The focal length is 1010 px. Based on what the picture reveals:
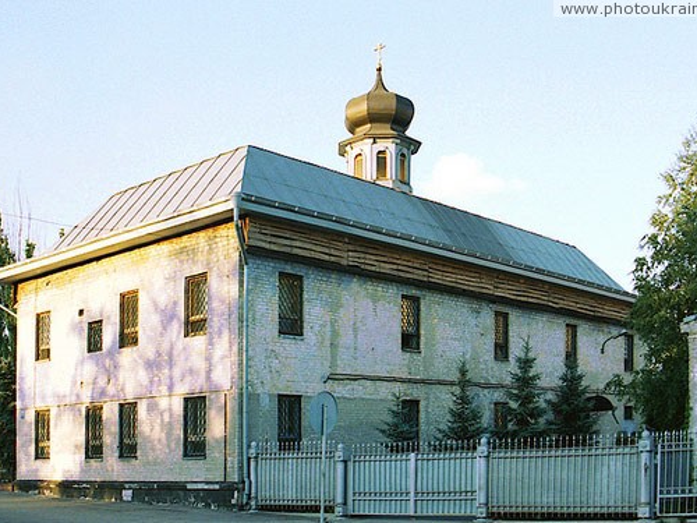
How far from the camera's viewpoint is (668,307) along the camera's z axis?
1025 inches

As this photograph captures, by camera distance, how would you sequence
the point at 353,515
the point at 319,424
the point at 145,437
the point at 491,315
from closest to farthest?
1. the point at 319,424
2. the point at 353,515
3. the point at 145,437
4. the point at 491,315

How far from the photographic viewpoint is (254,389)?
23.0 metres

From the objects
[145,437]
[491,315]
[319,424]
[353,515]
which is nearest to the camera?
[319,424]

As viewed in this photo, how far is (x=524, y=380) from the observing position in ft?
93.2

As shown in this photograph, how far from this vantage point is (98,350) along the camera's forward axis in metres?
27.8

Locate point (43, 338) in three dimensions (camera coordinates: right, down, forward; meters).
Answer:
(-9.25, 2.33, 30.59)

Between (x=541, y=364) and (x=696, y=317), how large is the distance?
13416mm

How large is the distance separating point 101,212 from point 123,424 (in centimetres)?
730

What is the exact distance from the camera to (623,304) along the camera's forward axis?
124 ft

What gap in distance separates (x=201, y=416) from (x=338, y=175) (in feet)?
27.4

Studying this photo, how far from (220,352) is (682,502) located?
1076 cm

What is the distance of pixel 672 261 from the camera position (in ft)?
85.6

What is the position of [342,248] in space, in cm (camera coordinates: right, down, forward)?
(-16, -32, 2550)

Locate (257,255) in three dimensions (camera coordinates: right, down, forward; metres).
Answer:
(-2.11, -0.13, 23.34)

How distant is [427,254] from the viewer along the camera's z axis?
2804 centimetres

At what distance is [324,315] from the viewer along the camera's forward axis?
24964 millimetres

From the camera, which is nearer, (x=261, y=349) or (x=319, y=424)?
(x=319, y=424)

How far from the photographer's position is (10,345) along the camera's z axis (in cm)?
4857

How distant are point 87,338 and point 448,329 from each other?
1020 centimetres

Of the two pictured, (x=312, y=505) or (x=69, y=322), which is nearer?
(x=312, y=505)

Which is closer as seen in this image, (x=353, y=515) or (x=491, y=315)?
(x=353, y=515)

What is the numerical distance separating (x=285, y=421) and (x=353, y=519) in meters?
4.00
